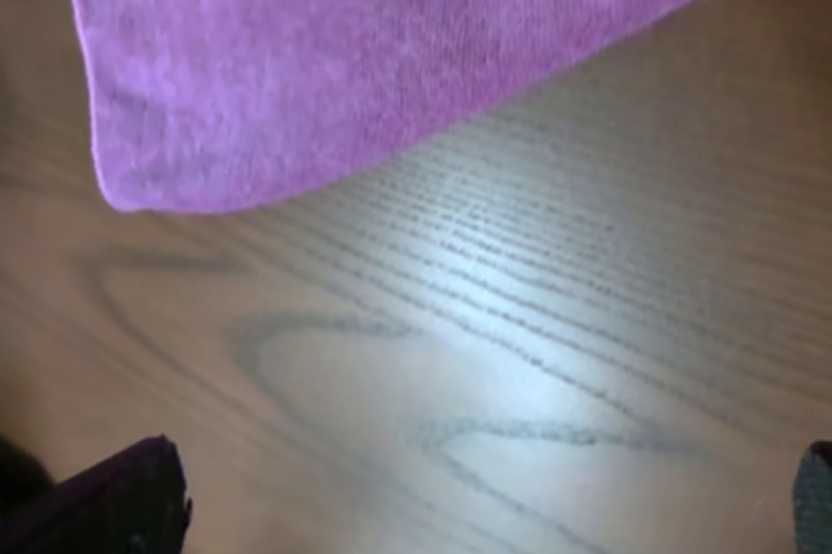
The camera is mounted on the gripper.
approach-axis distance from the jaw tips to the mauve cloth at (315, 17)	6.6 in
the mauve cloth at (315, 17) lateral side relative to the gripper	left
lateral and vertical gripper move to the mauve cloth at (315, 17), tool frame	left by 2.3 in, then up by 2.0 in
